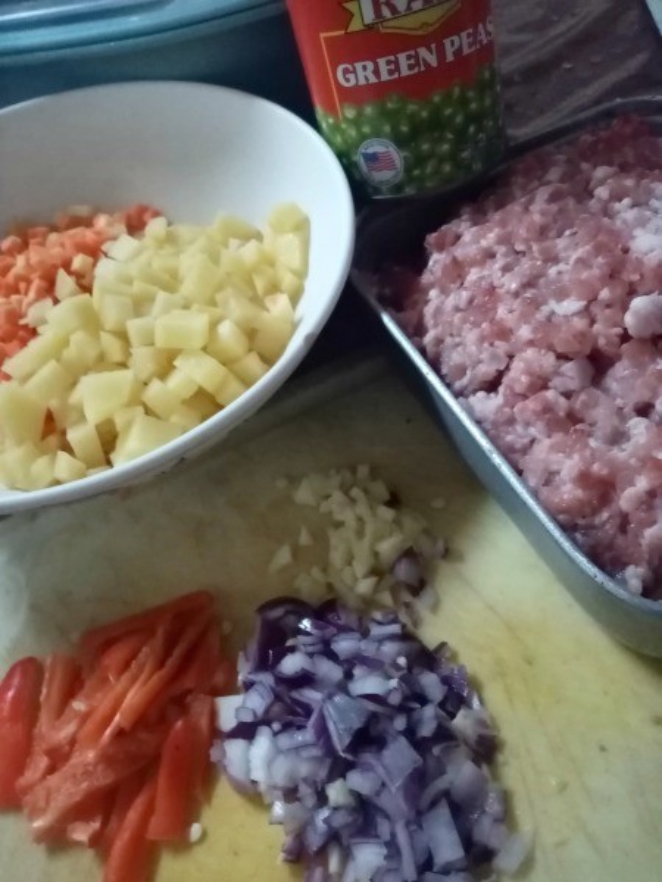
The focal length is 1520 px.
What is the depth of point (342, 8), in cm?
47.2
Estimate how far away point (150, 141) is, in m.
0.569
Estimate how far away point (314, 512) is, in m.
0.521
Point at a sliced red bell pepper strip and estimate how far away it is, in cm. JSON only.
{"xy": [87, 781], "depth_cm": 46.0}
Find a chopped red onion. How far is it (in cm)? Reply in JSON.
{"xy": [367, 748], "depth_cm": 44.7}
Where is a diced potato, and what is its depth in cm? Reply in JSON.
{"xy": [143, 438], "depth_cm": 47.9}
